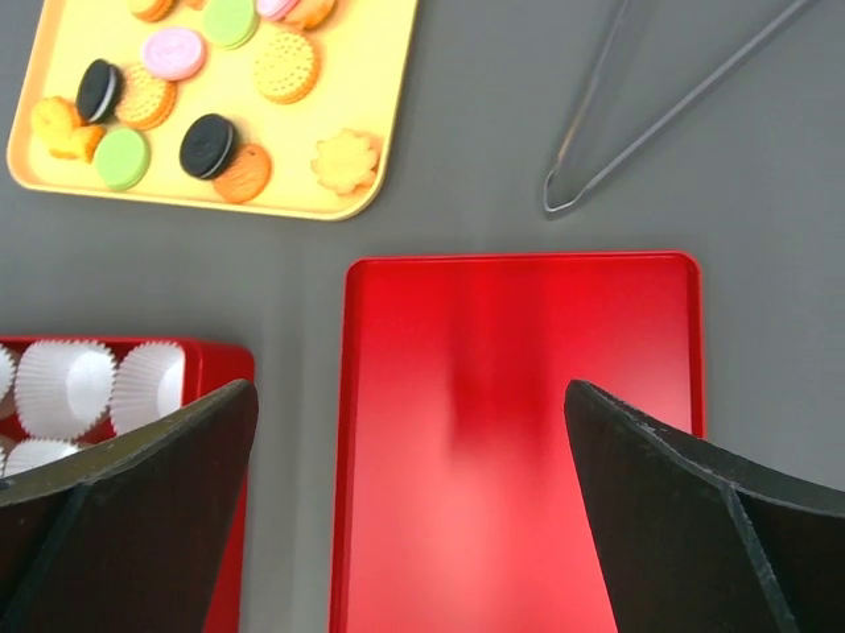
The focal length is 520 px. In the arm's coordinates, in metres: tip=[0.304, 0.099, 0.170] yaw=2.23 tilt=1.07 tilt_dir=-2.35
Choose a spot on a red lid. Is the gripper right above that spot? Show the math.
Red lid: pixel (528, 396)
Where the gripper would land: (479, 404)
Offset right in the image ≈ 0.029 m
Offset up in the image ≈ 0.004 m
Image right, in the arm's axes = (cos(yaw), sin(yaw)) = (cos(2.23), sin(2.23)) = (-0.612, 0.790)
Image up, in the arm's axes = (-sin(yaw), cos(yaw)) = (-0.790, -0.612)
Move = offset right × image right + offset up × image up = 0.029 × (-0.612, 0.790) + 0.004 × (-0.790, -0.612) = (-0.021, 0.020) m
Target = tip + move = (0.304, 0.099) + (-0.021, 0.020) = (0.283, 0.119) m
Distance to move = √((-0.021)² + 0.020²) = 0.029 m
Lined up (within 0.02 m)? 0.029 ≥ 0.02, so no
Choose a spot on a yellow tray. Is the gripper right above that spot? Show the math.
Yellow tray: pixel (383, 79)
Where the gripper would land: (479, 404)
Offset right in the image ≈ -0.056 m
Offset up in the image ≈ 0.208 m
Image right, in the arm's axes = (cos(yaw), sin(yaw)) = (cos(2.23), sin(2.23)) = (-0.612, 0.790)
Image up, in the arm's axes = (-sin(yaw), cos(yaw)) = (-0.790, -0.612)
Move = offset right × image right + offset up × image up = -0.056 × (-0.612, 0.790) + 0.208 × (-0.790, -0.612) = (-0.130, -0.172) m
Target = tip + move = (0.304, 0.099) + (-0.130, -0.172) = (0.174, -0.073) m
Distance to move = √((-0.130)² + (-0.172)²) = 0.216 m
Lined up (within 0.02 m)? 0.216 ≥ 0.02, so no
